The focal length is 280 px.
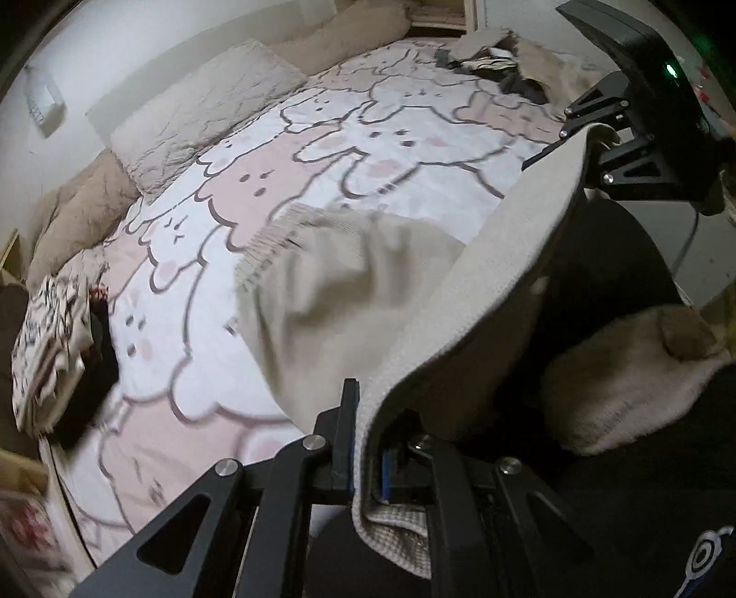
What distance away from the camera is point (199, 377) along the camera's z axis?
1.059 ft

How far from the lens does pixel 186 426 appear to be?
292 millimetres

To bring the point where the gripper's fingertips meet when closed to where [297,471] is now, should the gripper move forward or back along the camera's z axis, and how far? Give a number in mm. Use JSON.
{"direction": "back", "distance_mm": 66}

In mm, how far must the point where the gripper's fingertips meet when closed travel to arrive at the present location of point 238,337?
264

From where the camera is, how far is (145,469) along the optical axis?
0.263 meters

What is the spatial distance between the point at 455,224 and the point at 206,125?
792 millimetres

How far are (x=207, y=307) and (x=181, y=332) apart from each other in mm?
58

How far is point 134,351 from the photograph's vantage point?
371 millimetres

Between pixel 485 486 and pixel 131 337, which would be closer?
pixel 485 486

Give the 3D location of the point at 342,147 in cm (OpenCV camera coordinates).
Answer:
(-4.5, -32.7, 48.0)

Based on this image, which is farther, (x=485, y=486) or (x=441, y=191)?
(x=441, y=191)

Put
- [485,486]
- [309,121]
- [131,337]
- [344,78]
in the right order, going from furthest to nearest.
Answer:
[344,78] → [309,121] → [131,337] → [485,486]

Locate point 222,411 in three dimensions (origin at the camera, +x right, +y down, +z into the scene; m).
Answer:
(-0.172, 0.114, 0.295)

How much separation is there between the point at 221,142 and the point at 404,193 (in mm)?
625

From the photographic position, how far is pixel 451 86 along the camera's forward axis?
554mm

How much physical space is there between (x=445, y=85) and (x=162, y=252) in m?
0.815

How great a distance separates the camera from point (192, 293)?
1.287ft

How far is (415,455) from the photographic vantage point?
74 mm

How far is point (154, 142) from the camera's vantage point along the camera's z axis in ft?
1.800

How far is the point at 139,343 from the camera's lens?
1.229 ft

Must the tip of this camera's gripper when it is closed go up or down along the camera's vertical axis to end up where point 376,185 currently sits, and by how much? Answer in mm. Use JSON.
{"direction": "up", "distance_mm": 237}

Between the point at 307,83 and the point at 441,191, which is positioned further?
the point at 307,83

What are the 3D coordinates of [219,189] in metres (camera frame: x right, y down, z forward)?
(-0.315, -0.272, 0.509)

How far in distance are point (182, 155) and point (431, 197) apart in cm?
73.0

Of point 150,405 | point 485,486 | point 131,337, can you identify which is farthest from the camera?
point 131,337

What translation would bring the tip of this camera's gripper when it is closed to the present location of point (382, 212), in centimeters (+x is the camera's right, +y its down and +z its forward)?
(2.4, -17.8, 24.2)

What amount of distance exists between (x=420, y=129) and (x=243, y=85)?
64.6cm
